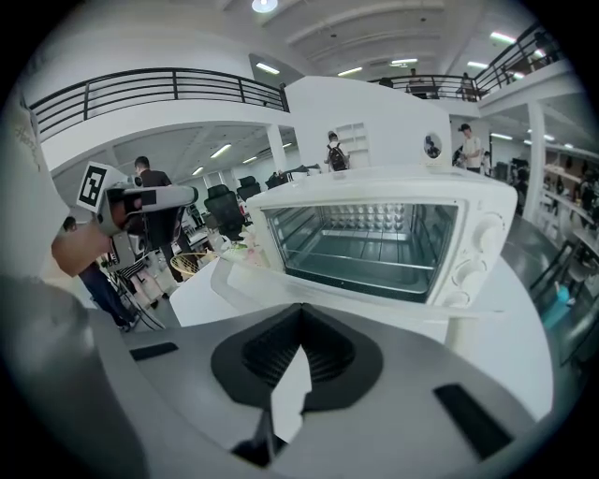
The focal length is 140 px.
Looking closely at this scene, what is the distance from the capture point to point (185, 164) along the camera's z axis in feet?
12.43

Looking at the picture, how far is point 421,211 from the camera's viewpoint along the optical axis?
0.27 meters

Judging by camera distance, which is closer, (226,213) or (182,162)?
(226,213)

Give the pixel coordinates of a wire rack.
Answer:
(370, 254)

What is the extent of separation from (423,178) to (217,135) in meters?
4.45

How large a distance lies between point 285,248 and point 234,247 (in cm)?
19.5

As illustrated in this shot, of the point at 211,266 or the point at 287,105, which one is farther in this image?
the point at 287,105

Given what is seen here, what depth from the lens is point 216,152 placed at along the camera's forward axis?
3688mm

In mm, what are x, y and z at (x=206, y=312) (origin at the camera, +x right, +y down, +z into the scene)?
(-297, 239, 363)

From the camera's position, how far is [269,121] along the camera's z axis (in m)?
2.84

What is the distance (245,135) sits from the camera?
3.62 m

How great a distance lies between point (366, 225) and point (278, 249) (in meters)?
0.28

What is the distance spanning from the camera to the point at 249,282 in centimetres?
44.8

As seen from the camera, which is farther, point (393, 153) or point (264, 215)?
point (393, 153)

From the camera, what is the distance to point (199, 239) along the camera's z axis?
2.00m

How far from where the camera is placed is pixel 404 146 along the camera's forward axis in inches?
95.99

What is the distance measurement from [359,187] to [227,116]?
3.27 m

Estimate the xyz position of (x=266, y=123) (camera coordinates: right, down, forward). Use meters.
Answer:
(-0.843, -2.753, 2.852)
